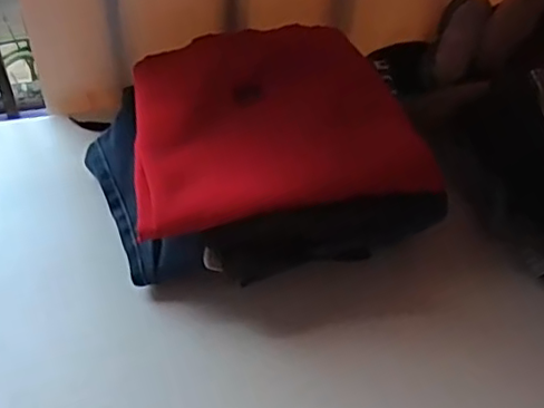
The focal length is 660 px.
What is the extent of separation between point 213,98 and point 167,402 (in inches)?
9.86

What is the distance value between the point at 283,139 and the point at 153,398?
22.9 cm

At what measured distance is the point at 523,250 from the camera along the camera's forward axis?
0.599 metres

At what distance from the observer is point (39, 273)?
56.9cm

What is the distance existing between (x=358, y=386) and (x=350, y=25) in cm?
36.7

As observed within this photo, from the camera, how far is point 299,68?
0.584 meters

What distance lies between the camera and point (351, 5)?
2.211 feet

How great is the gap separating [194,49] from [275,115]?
10.6 cm

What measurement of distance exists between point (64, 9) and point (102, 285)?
0.934 feet

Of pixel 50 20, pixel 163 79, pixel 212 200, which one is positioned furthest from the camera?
pixel 50 20

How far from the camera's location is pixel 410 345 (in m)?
0.599

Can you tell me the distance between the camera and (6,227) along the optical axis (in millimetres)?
595

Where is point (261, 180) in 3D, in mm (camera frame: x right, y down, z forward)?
(-8, -18, 503)

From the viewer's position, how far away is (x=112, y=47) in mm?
675

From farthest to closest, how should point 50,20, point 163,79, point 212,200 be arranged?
point 50,20, point 163,79, point 212,200

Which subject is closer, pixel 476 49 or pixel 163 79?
pixel 163 79

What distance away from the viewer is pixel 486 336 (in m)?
0.598

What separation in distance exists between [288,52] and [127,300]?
0.258 meters

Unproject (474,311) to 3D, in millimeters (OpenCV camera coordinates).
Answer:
(184, 98, 600)

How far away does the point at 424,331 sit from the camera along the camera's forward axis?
60.0cm

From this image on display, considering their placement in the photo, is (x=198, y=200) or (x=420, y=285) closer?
(x=198, y=200)

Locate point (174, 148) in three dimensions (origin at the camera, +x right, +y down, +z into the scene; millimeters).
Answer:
(-78, -44, 527)

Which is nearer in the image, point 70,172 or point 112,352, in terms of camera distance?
point 112,352
